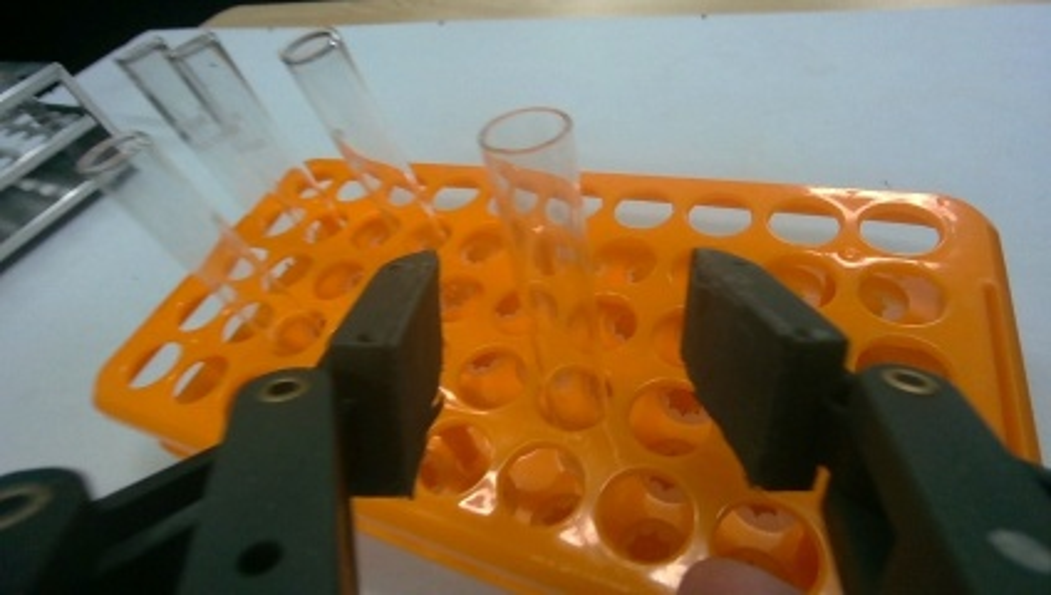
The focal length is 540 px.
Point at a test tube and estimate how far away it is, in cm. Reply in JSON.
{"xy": [316, 55], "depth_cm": 12.6}
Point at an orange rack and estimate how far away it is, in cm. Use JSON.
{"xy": [556, 509], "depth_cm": 11.6}
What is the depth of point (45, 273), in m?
0.312
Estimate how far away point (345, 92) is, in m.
0.133
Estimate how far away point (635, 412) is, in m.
0.124
